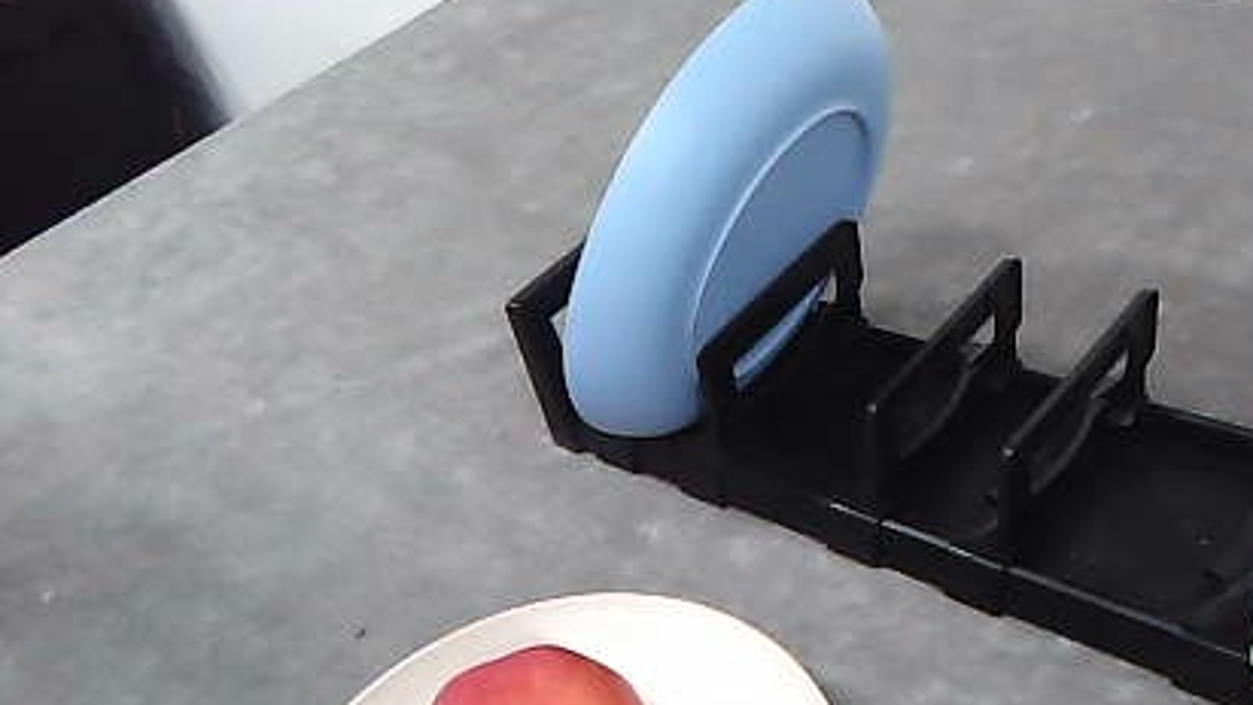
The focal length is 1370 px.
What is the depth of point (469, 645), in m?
0.515
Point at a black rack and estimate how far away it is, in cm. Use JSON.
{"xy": [1081, 505], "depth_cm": 52.9}
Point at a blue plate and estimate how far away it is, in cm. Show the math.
Position in the image: (755, 153)
Opposite edges: (568, 389), (871, 17)
Apparent span = sqrt((871 - 568)**2 + (389 - 17)**2) = 480 px
Real span ~ 17.8 cm
Distance = focal length * real span / apparent span = 1370 * 17.8 / 480 = 50.8 cm
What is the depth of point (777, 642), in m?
0.519
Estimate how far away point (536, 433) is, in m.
0.637
